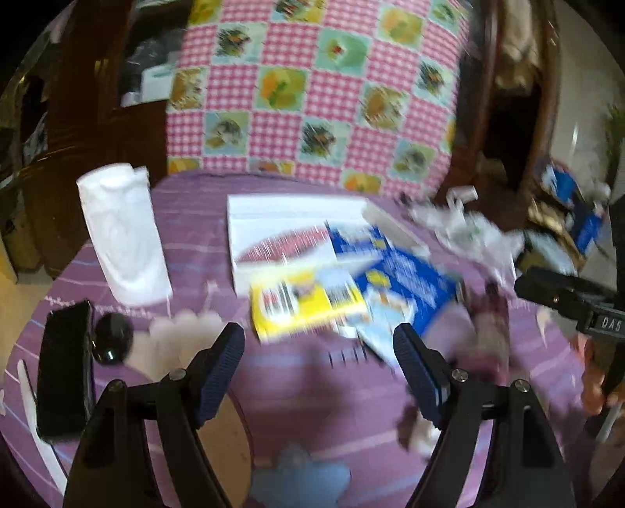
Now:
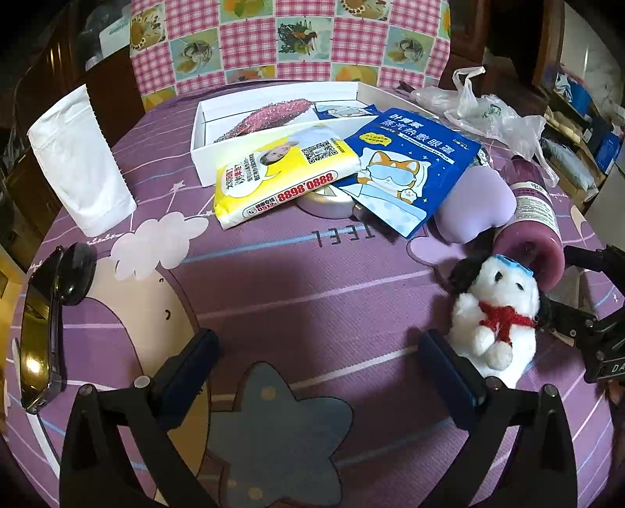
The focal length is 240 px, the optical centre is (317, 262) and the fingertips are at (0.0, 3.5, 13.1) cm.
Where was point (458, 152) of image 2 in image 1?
[439, 293]
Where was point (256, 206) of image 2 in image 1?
[290, 335]
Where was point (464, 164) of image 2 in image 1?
[442, 301]
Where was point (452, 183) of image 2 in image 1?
[431, 319]
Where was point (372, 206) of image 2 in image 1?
[371, 341]
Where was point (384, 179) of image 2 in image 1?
[381, 317]
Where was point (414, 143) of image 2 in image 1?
[406, 282]
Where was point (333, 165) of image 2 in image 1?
[349, 310]
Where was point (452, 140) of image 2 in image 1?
[435, 278]
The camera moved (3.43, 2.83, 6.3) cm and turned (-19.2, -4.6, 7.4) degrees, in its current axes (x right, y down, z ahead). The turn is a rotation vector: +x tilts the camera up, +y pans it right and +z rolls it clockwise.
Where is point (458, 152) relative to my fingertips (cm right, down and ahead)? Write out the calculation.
Match in image 1: (439, 293)
Lens distortion: too large to triangulate
Estimated depth ≈ 15.6 cm
Right of the camera ≈ 11.5 cm
Down from the camera ≈ -8.9 cm
Offset = (right, down, depth) - fingertips = (11.5, -8.9, 15.6) - (0.0, 3.5, 13.1) = (11.5, -12.4, 2.5) cm
Would the fingertips close on that exact spot? no
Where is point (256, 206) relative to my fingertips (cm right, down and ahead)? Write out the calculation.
Match in image 1: (290, 335)
Lens distortion: small
Corrected for the turn = (290, 335) rotated by (19.2, 4.6, -7.4) degrees = (314, 254)
Disparity in x = 314 - 256 = 58 px
Pixels from centre = 314 - 317 = -3 px
Depth = (focal length × move right - pixels from centre × move ahead) / disparity = (240 × 3.43 - (-3) × 6.3) / 58 = (823.2 - (-18.9)) / 58 = 842.1 / 58 = 14.5 cm
Right of the camera ≈ -3.9 cm
Down from the camera ≈ -3.5 cm
Offset = (right, down, depth) - fingertips = (-3.9, -3.5, 14.5) - (0.0, 3.5, 13.1) = (-3.9, -7.0, 1.4) cm
Would the fingertips close on that exact spot? no
